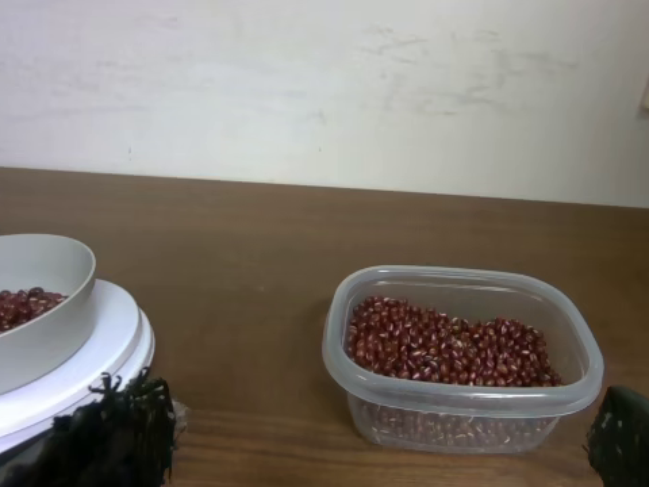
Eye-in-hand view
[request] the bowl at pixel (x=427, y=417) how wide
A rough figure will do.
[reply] 16cm
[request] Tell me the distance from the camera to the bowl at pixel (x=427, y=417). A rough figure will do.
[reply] 24cm
